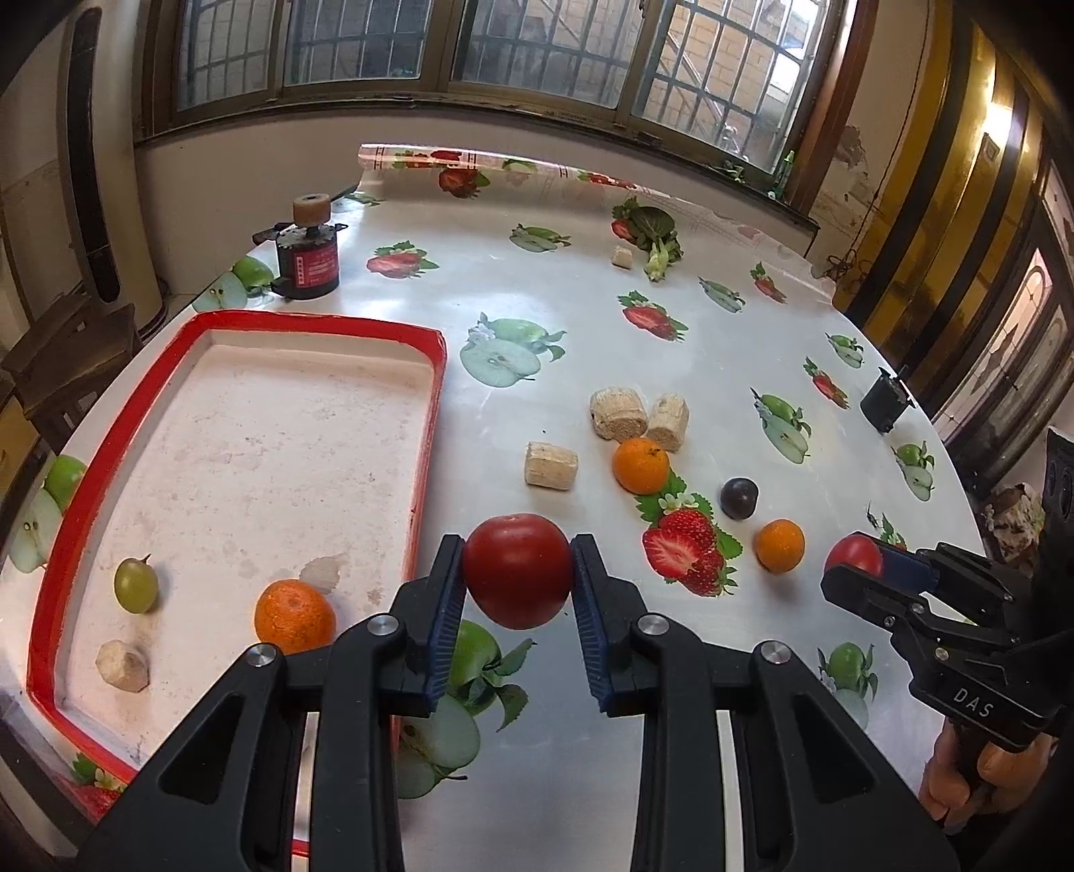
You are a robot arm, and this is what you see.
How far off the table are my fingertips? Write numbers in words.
seventy-four millimetres
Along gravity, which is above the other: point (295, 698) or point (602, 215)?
point (295, 698)
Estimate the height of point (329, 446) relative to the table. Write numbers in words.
zero millimetres
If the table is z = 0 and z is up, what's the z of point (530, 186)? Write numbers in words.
forty-two millimetres
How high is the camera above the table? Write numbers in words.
one hundred ninety-four millimetres
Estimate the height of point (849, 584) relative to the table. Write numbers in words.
eighty-eight millimetres
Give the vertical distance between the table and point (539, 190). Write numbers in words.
thirty-eight millimetres
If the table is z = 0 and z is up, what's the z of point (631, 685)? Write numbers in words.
one hundred twenty millimetres
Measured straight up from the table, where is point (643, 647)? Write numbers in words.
one hundred seventeen millimetres
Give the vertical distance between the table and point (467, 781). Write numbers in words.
zero millimetres
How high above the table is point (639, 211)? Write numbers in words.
forty-five millimetres
